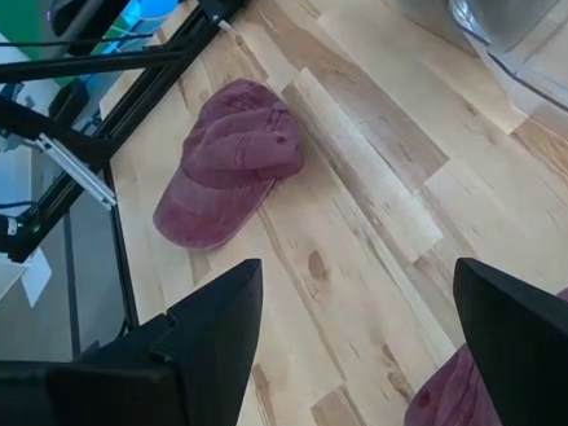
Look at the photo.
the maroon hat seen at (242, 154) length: 20.2 cm
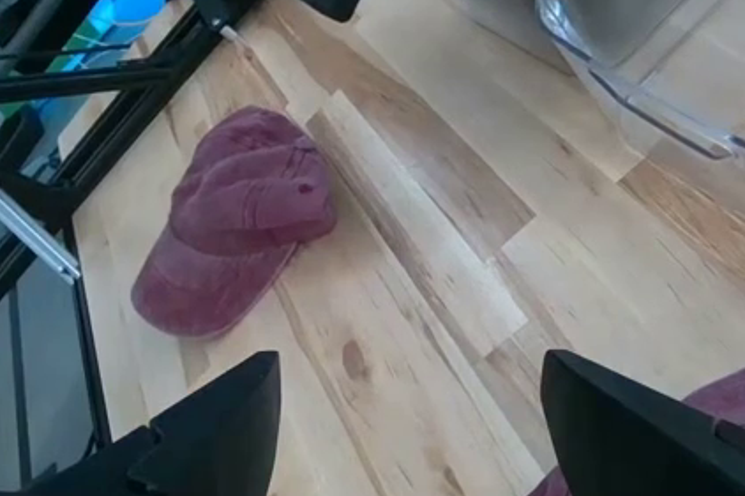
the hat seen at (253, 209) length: 20.1 cm
